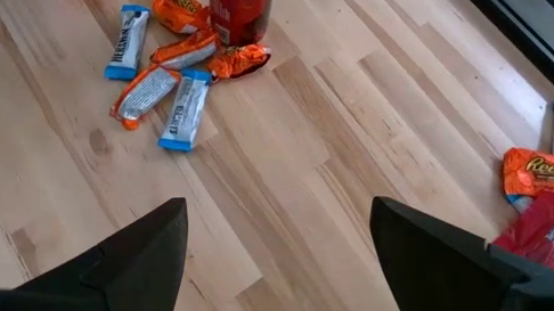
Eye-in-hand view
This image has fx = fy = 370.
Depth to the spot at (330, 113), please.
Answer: 412mm.
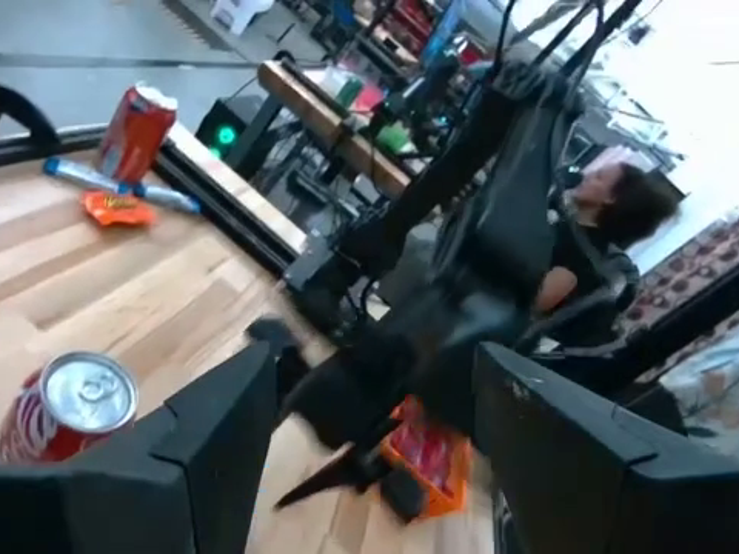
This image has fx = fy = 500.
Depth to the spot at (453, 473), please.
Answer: 608mm.
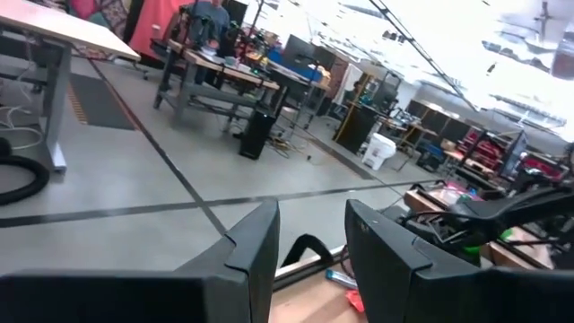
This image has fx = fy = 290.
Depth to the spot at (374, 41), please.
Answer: 5520mm.
